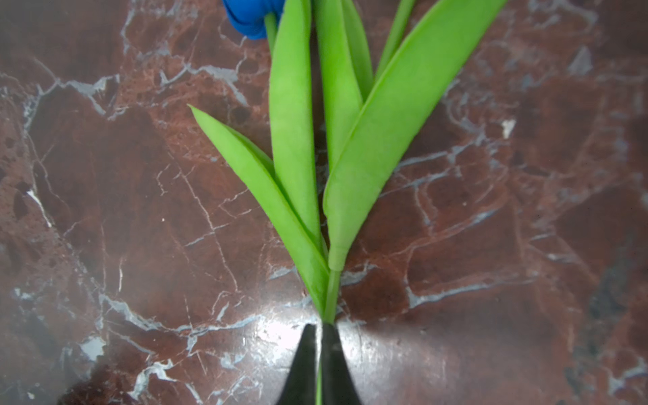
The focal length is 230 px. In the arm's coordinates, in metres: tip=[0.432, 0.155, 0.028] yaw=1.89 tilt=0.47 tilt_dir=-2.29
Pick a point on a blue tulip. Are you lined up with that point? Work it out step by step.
Blue tulip: at (250, 20)
Spot straight below the gripper: (321, 313)
Error right in the image ≈ -0.029 m
Error up in the image ≈ 0.125 m
Image right, in the arm's axes = (cos(yaw), sin(yaw)) = (cos(1.89), sin(1.89)) = (-0.314, 0.949)
Image up, in the arm's axes = (-sin(yaw), cos(yaw)) = (-0.949, -0.314)
Move = error right × image right + error up × image up = -0.029 × (-0.314, 0.949) + 0.125 × (-0.949, -0.314) = (-0.110, -0.067) m
Goal = tip + move = (0.432, 0.155) + (-0.110, -0.067) = (0.322, 0.088) m
Length of the move = √((-0.110)² + (-0.067)²) = 0.129 m
Lined up (within 0.02 m)? 0.129 ≥ 0.02, so no
